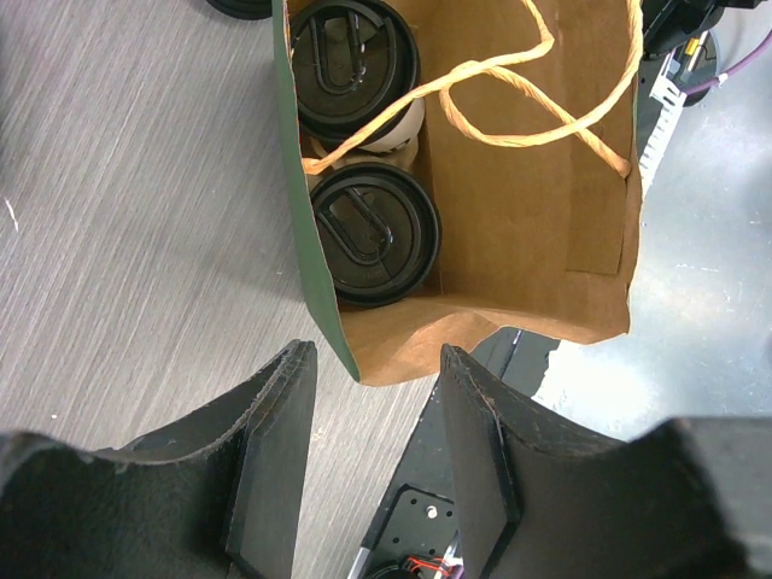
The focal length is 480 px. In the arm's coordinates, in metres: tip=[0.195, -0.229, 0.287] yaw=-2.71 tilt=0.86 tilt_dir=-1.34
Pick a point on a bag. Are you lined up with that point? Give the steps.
Bag: at (539, 252)
Spot straight below the gripper: (308, 299)
Gap right in the image ≈ 0.105 m
Gap up in the image ≈ 0.035 m
Image right, in the arm's axes = (cos(yaw), sin(yaw)) = (cos(-2.71), sin(-2.71)) = (-0.908, -0.418)
Image up, in the arm's axes = (-sin(yaw), cos(yaw)) = (0.418, -0.908)
Move = gap right · image right + gap up · image up = 0.105 · (-0.908, -0.418) + 0.035 · (0.418, -0.908) = (-0.081, -0.076) m
New position = tip + move = (0.195, -0.229) + (-0.081, -0.076) = (0.114, -0.305) m
Length of the move = √((-0.081)² + (-0.076)²) = 0.111 m
Lined up (within 0.02 m)? 0.111 ≥ 0.02, so no
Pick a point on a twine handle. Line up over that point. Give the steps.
Twine handle: at (491, 66)
Spot straight below the gripper: (308, 299)
Gap right in the image ≈ 0.033 m
Gap up in the image ≈ 0.087 m
Image right, in the arm's axes = (cos(yaw), sin(yaw)) = (cos(-2.71), sin(-2.71)) = (-0.908, -0.418)
Image up, in the arm's axes = (-sin(yaw), cos(yaw)) = (0.418, -0.908)
Move = gap right · image right + gap up · image up = 0.033 · (-0.908, -0.418) + 0.087 · (0.418, -0.908) = (0.006, -0.093) m
New position = tip + move = (0.195, -0.229) + (0.006, -0.093) = (0.201, -0.322) m
Length of the move = √(0.006² + (-0.093)²) = 0.093 m
Lined up to begin with (within 0.02 m)? 0.093 ≥ 0.02, so no
